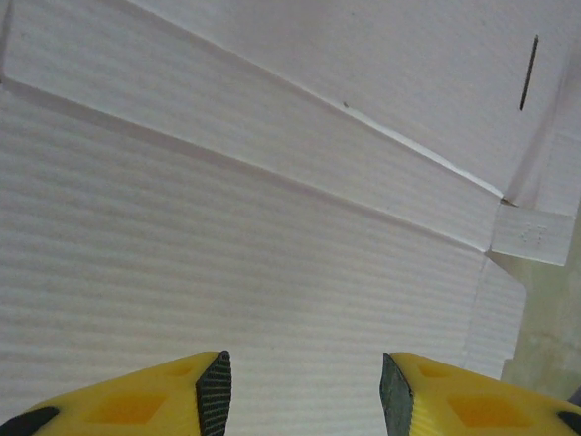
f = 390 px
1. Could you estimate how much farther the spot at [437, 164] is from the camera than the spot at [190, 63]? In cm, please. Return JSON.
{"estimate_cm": 5.5}
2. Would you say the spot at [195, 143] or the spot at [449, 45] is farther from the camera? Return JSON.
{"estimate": "spot at [449, 45]"}
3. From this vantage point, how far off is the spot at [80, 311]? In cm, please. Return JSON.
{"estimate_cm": 9.6}
